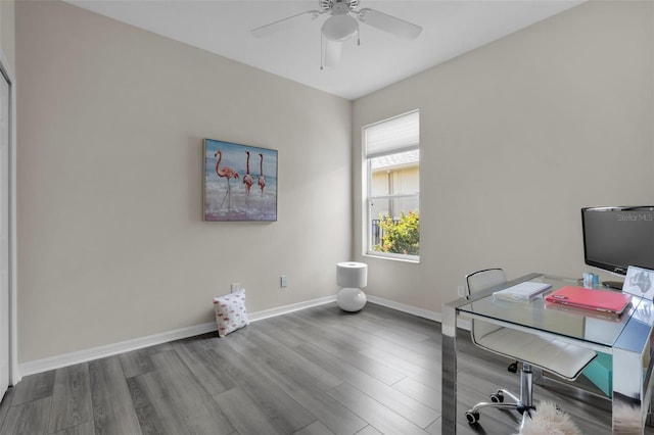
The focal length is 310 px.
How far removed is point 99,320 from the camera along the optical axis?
249 cm

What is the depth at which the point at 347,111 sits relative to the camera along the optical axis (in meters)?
4.31

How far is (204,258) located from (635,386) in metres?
3.00

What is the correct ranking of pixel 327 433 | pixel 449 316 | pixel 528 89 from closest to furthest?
pixel 449 316 → pixel 327 433 → pixel 528 89

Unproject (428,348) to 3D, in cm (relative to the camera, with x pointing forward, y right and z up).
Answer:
(263, 87, -112)

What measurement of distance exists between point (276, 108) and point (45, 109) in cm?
202

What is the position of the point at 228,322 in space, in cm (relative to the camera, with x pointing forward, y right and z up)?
(295, -95, -100)

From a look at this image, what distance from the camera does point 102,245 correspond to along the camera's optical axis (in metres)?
2.51

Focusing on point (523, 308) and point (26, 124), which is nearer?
point (523, 308)

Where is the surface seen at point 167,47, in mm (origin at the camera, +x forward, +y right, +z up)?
(2816, -1465, 1558)

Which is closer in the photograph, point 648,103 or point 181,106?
point 648,103

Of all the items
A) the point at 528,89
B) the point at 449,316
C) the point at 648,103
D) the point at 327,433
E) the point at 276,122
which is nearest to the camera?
the point at 449,316

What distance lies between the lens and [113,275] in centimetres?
256

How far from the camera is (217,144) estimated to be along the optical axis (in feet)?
10.1

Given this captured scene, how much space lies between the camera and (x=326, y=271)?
404 cm

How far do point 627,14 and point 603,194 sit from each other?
127 centimetres

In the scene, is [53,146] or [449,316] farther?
[53,146]

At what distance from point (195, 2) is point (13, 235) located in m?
2.10

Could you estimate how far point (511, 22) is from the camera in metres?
2.60

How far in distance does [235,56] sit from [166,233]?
6.24 ft

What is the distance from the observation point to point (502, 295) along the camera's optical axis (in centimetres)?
154

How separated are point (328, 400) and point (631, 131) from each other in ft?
9.06

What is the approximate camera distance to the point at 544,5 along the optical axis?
2.38 metres
